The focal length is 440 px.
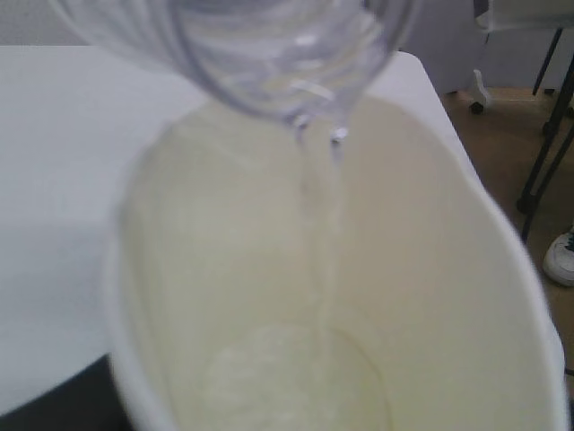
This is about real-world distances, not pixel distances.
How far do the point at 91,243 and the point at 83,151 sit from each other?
10.8 cm

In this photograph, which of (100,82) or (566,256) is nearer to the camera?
(100,82)

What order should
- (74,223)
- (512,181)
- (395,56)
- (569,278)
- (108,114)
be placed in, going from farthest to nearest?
(512,181)
(569,278)
(395,56)
(108,114)
(74,223)

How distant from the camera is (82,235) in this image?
275 mm

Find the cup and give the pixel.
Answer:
(197, 268)

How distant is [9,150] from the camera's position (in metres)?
0.35

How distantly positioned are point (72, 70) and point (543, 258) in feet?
3.97

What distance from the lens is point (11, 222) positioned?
0.28 m

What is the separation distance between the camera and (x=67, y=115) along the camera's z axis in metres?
0.39

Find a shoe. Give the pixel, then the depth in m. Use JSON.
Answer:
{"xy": [561, 255], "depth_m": 1.163}

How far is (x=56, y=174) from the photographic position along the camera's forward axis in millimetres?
323

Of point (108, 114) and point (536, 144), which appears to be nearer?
point (108, 114)

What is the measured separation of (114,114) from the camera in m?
0.39

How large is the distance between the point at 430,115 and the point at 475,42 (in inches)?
58.82

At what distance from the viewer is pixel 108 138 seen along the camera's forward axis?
36.1 cm

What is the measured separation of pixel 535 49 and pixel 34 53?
1804 mm

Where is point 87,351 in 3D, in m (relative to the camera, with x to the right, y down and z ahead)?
(-0.096, 0.072, 0.214)

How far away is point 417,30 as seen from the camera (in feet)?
5.19

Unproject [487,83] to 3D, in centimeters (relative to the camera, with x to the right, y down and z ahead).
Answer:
(81.0, -47.2, 179.7)
